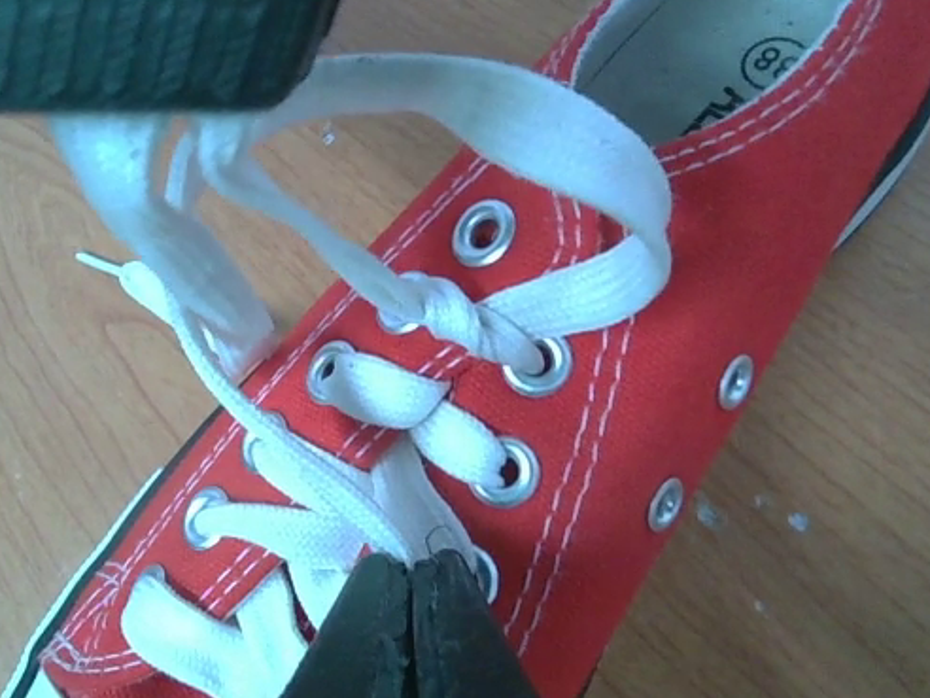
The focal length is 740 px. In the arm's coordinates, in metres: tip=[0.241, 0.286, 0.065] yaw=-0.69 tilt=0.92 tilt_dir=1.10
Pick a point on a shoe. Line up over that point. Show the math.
Shoe: at (522, 377)
Going straight down, the gripper lands at: (407, 592)
Offset right in the picture ≈ 0.017 m
Offset up in the picture ≈ 0.027 m
Picture right, in the arm's axes = (cos(yaw), sin(yaw)) = (cos(-0.69), sin(-0.69)) = (0.771, -0.637)
Picture up, in the arm's axes = (-sin(yaw), cos(yaw)) = (0.637, 0.771)
Move = offset right * picture right + offset up * picture up = 0.017 * (0.771, -0.637) + 0.027 * (0.637, 0.771) = (0.030, 0.010) m
Target = tip + move = (0.241, 0.286) + (0.030, 0.010) = (0.271, 0.296) m
Length of the move = sqrt(0.030^2 + 0.010^2) = 0.032 m
Lined up before the move (within 0.02 m)? 0.032 >= 0.02, so no
